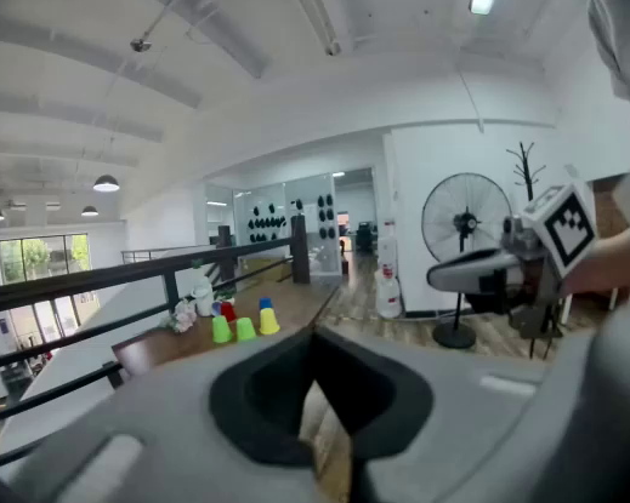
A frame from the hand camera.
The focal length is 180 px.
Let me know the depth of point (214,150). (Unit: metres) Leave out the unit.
2.56

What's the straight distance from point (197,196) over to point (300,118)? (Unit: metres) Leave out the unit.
2.66

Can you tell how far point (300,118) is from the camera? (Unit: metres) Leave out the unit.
2.00

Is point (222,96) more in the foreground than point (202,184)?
Yes.

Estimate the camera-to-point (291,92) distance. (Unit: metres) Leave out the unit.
1.99

